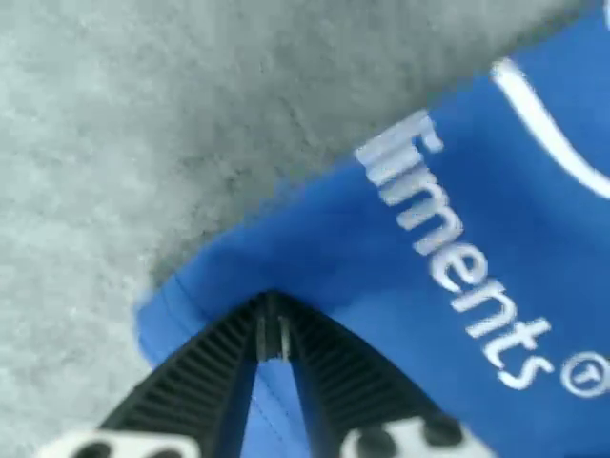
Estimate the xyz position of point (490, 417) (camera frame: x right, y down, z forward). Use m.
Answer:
(0.053, 0.053, 0.123)

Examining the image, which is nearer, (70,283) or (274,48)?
(274,48)

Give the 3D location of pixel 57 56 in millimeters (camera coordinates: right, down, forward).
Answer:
(-64, -45, 112)

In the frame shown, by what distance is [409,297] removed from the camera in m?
0.116

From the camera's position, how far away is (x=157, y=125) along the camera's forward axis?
11.4cm

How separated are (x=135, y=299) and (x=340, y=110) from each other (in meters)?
0.081

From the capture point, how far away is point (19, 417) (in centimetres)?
14.4

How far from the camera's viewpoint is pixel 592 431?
4.98 inches

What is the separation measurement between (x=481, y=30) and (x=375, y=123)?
3.2 centimetres

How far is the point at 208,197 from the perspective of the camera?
4.66 inches

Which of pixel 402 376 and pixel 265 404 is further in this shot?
pixel 265 404

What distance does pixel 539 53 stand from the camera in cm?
10.1

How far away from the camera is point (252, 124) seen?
0.112 metres

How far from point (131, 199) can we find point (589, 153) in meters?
0.119

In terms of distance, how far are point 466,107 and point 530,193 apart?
0.027 m

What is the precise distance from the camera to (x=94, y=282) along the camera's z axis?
129mm

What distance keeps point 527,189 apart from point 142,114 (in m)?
0.101

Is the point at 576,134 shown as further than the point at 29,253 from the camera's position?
No

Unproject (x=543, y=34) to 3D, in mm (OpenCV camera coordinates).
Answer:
(56, -46, 101)

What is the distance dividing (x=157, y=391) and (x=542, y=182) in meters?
0.102

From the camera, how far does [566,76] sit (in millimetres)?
102
